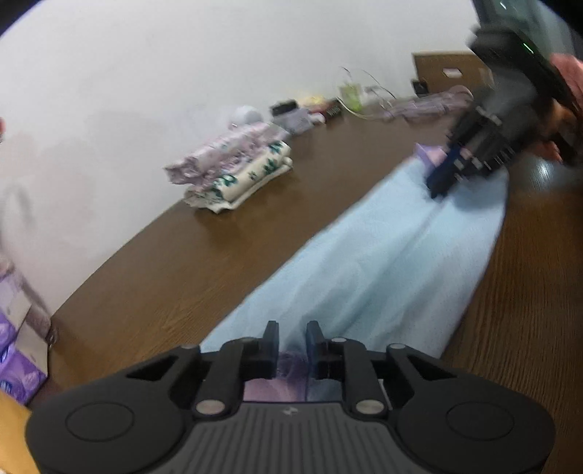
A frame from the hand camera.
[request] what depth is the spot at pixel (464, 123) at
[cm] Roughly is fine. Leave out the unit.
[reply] 21
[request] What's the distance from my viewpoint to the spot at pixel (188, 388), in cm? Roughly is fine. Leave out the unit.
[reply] 7
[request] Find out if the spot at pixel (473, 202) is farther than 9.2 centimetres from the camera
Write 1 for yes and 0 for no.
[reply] 1
